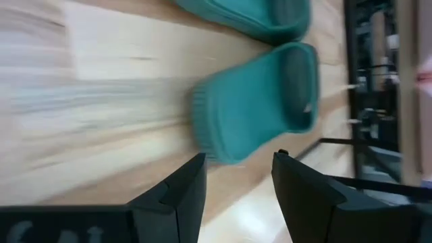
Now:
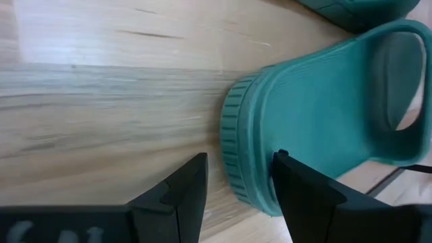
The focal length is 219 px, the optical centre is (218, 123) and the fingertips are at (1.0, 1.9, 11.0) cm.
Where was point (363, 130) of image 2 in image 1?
[281, 113]
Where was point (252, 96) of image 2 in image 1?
[209, 98]
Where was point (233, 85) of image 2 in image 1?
[194, 88]
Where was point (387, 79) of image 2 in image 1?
[297, 78]
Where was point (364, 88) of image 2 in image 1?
[278, 84]
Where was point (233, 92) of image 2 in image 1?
[197, 95]
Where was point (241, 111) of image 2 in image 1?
[205, 108]
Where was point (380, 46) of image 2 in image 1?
[288, 55]
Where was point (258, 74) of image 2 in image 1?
[210, 81]
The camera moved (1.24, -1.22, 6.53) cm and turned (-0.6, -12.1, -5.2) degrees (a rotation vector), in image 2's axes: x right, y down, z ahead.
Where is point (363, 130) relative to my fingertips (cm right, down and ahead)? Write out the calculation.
In image 1: (281, 113)
Lens distortion: small
Corrected for the turn = (281, 113) rotated by (0.6, 12.1, 5.2) degrees = (336, 118)
Shift in x = 336 - 363 = -27 px
Pixels from centre = 336 - 218 = 118 px
Depth = (focal length * move right - pixels from centre * move ahead) / shift = (219 * 1.24 - 118 * 6.53) / (-27) = (271.56 - 770.54) / (-27) = -498.98 / (-27) = 18.5 cm
Right of the camera: about 12.4 cm
Down from the camera: about 0.6 cm
From the fingertips = (right, down, depth) - fingertips = (12.4, 0.6, 18.5) - (1.0, 1.9, 11.0) = (11.4, -1.3, 7.5) cm
Between the fingers? no
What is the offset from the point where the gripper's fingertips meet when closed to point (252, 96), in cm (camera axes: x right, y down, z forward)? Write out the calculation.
In image 1: (209, 98)
Lens distortion: small
Corrected for the turn = (209, 98) rotated by (0.6, 12.1, 5.2) degrees = (258, 97)
Shift in x = 258 - 252 = 6 px, too small to triangulate
Estimated depth: about 10.5 cm
Right of the camera = (x - centre x) * depth / focal length = (252 - 218) * 10.5 / 219 = 1.6 cm
Down from the camera = (y - centre y) * depth / focal length = (96 - 123) * 10.5 / 219 = -1.3 cm
From the fingertips = (right, down, depth) - fingertips = (1.6, -1.3, 10.5) - (1.0, 1.9, 11.0) = (0.6, -3.2, -0.5) cm
Between the fingers? no
